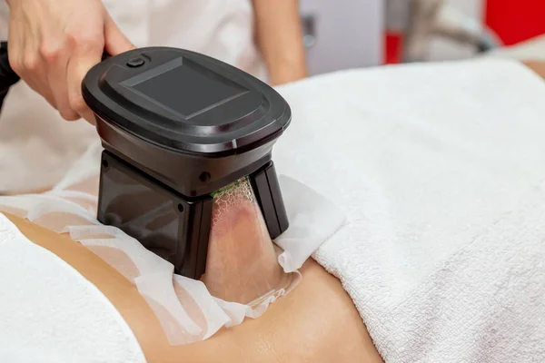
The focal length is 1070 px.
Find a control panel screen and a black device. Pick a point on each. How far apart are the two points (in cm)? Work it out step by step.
Control panel screen: pixel (188, 89), depth ~ 86.6 cm
Black device: pixel (182, 147), depth ~ 80.4 cm
Difference in the image plane ~ 4.9 cm
Depth difference = 86.6 - 80.4 = 6.2 cm
Total distance = sqrt(difference in the image plane**2 + depth difference**2) = sqrt(4.9**2 + 6.2**2) = 7.9 cm
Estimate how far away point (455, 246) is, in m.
0.973
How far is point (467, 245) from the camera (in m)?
0.975
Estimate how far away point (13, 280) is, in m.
0.840
